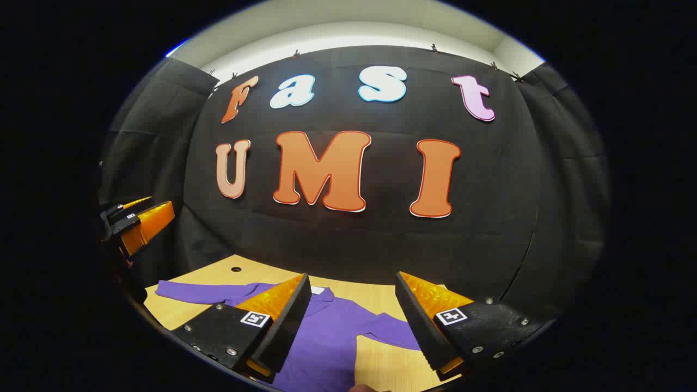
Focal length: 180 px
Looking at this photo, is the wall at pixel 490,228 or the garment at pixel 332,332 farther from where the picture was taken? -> Probably the wall.
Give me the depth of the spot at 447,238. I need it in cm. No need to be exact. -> About 59 centimeters from the camera.
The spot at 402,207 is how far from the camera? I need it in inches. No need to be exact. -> Roughly 23 inches from the viewpoint.
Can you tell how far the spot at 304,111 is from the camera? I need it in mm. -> It's about 571 millimeters away.
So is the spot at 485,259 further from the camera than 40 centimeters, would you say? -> yep
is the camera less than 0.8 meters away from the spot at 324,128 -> yep
